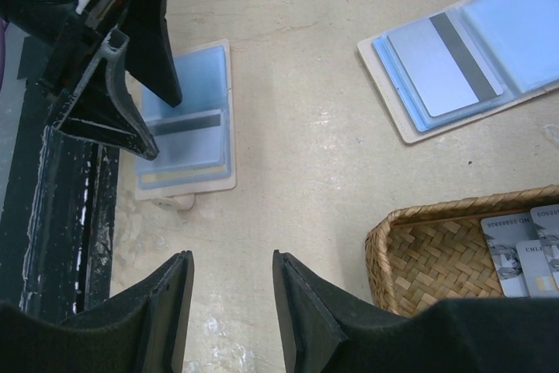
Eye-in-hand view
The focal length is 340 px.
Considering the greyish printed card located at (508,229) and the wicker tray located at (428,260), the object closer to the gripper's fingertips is the wicker tray.
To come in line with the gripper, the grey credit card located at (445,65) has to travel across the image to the left.
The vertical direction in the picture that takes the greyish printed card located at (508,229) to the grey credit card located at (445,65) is up.
